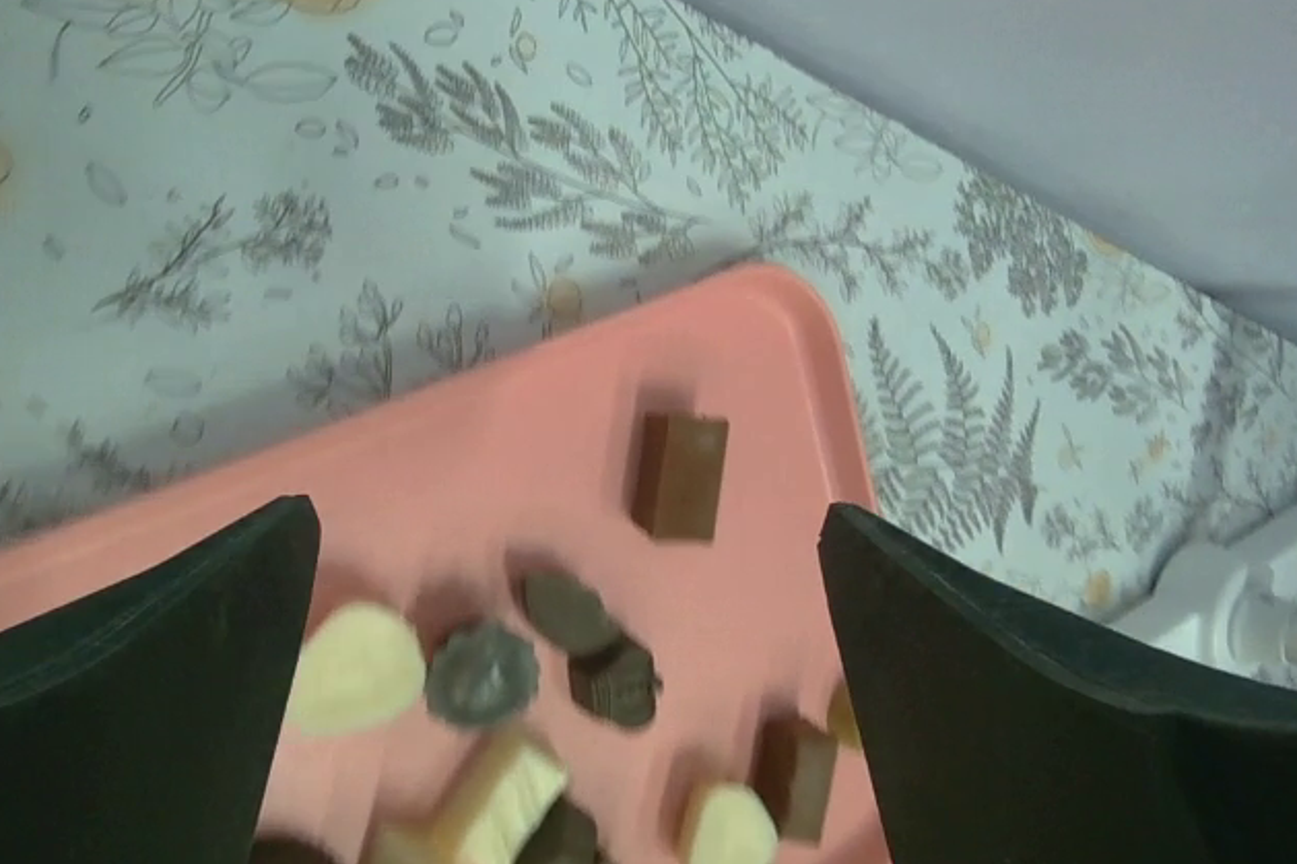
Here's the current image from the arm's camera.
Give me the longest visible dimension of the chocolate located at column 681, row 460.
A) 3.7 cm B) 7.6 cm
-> A) 3.7 cm
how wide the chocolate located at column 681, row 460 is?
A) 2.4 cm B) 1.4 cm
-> A) 2.4 cm
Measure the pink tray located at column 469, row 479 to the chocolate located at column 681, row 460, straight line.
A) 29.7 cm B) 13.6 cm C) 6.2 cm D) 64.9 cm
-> C) 6.2 cm
